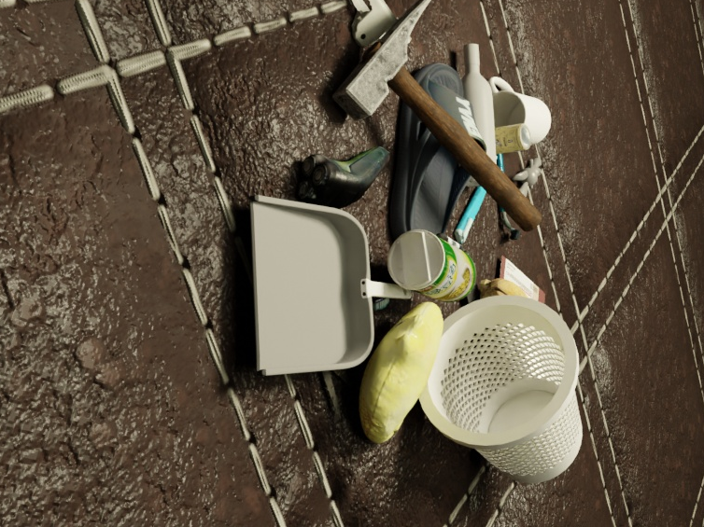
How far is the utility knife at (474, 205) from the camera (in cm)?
121.2
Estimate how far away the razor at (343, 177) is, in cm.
92.5
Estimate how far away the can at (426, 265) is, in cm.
98.3
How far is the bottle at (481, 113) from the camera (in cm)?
118.6
